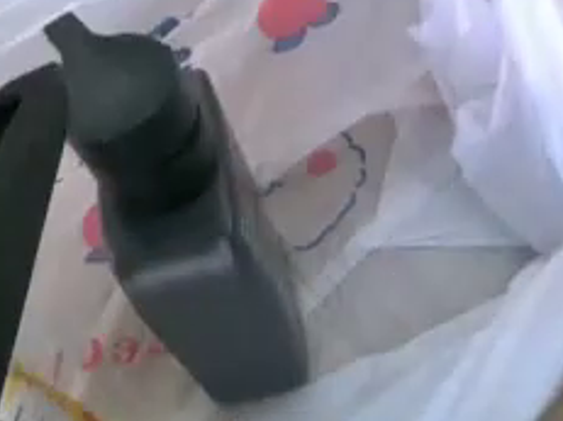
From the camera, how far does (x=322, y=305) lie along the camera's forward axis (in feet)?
0.981

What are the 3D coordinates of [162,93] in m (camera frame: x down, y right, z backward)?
(-0.029, -0.029, -0.193)

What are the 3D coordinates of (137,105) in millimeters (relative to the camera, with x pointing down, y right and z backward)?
(-25, -34, -192)

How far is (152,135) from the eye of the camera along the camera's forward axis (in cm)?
19.3

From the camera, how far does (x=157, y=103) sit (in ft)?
0.629

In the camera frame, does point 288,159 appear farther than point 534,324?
Yes

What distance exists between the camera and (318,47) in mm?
295

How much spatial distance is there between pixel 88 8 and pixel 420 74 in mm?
130

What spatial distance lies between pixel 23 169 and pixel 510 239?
216 millimetres

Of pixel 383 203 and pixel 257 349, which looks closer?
pixel 257 349

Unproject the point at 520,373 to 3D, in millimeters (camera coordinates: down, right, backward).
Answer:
(48, 70, -237)

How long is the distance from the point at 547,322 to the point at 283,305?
79 mm

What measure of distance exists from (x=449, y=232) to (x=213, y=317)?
0.367ft

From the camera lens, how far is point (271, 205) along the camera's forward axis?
320mm

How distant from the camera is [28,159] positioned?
0.362 feet

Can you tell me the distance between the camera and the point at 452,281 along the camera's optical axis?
0.292m

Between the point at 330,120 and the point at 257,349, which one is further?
the point at 330,120

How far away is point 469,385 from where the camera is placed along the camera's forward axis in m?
0.241

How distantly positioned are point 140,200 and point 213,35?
0.086 metres

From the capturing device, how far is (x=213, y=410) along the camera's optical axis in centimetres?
28.3

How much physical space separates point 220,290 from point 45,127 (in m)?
0.106
